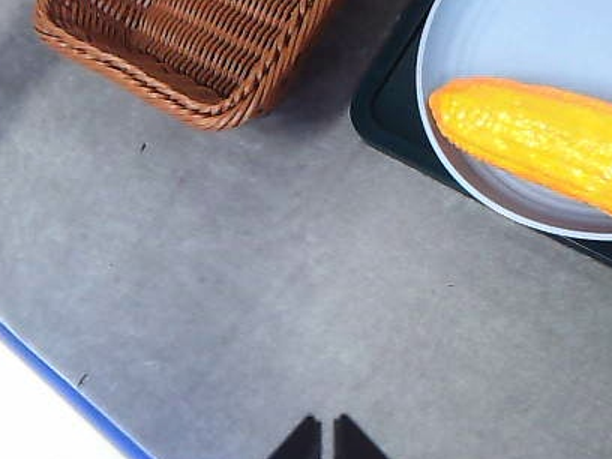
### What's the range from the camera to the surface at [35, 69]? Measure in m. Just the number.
0.533

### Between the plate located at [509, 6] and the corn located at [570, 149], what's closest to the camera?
corn

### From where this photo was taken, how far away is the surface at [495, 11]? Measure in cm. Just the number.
38.8

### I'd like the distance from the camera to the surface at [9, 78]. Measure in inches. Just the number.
21.3

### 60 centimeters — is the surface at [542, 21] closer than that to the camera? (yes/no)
yes

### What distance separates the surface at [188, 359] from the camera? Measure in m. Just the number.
0.401

